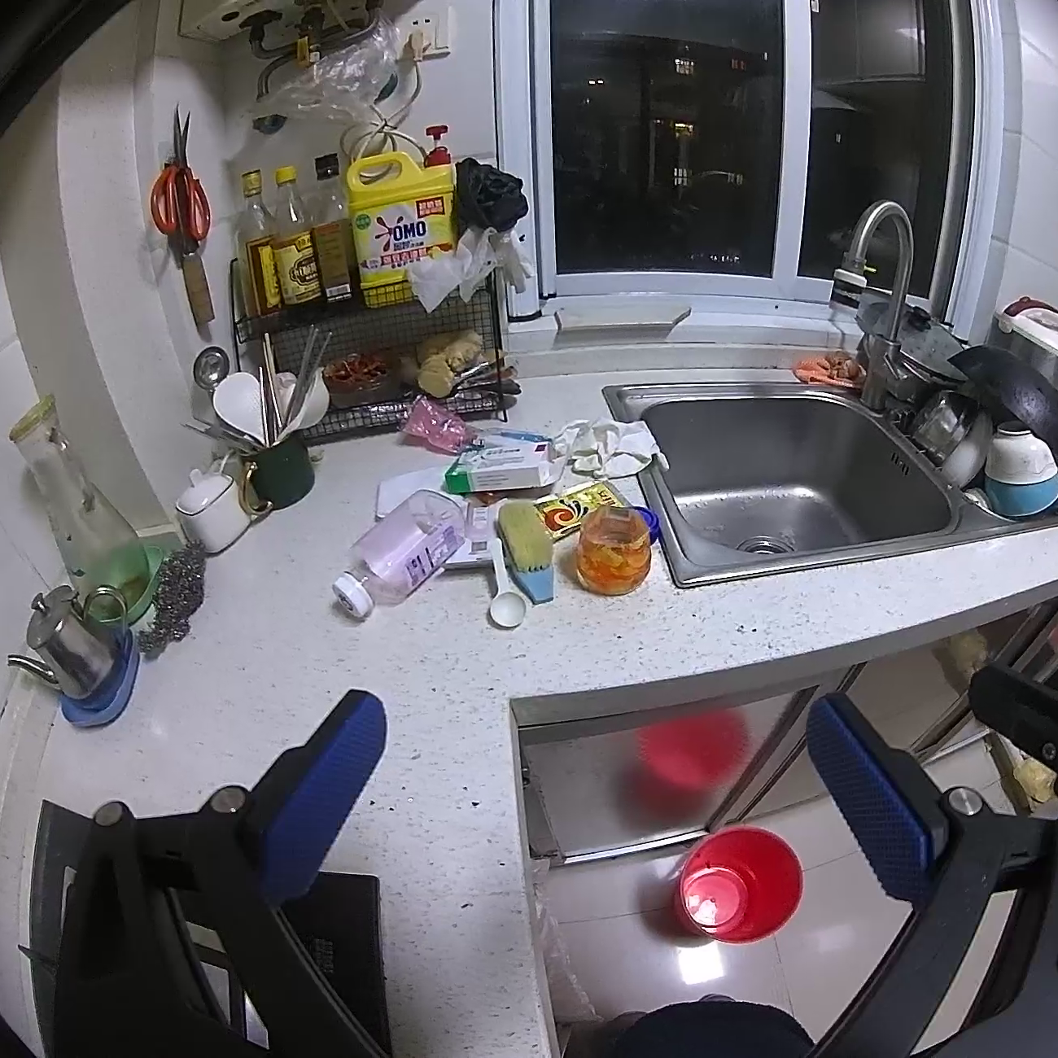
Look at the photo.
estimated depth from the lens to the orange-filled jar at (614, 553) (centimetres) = 38
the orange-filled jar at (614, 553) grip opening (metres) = 0.06
